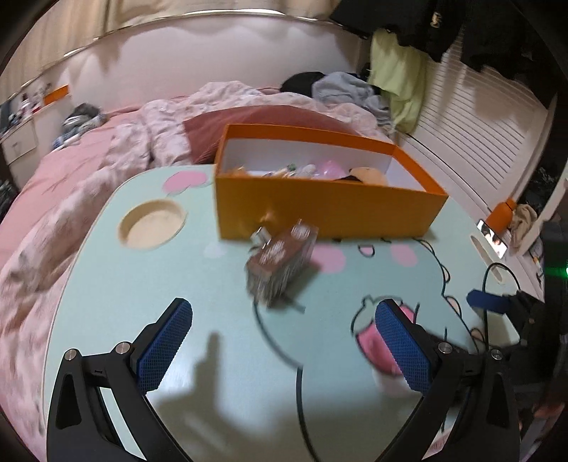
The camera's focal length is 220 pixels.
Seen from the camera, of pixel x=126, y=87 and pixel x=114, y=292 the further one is pixel x=126, y=87.
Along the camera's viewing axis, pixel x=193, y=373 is 11.1 cm out.
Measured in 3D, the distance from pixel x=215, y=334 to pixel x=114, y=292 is 9.5 cm.
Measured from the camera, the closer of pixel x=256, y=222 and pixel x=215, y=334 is pixel x=215, y=334.
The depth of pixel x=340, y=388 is 11.5 cm.
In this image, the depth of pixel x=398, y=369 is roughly 12.4 cm.
